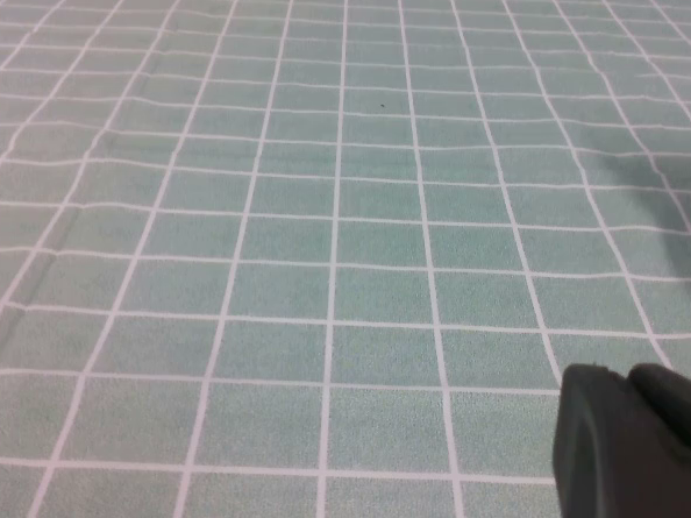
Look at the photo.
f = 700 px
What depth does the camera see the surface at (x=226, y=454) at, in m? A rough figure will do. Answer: 0.25 metres.
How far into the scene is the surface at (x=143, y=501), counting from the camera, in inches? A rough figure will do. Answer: Looks like 9 inches.
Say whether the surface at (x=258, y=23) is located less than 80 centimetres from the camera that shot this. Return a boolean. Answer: True
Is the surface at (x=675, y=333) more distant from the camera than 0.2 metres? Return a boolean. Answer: True
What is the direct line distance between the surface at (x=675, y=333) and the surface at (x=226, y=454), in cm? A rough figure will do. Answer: Close to 19 centimetres.
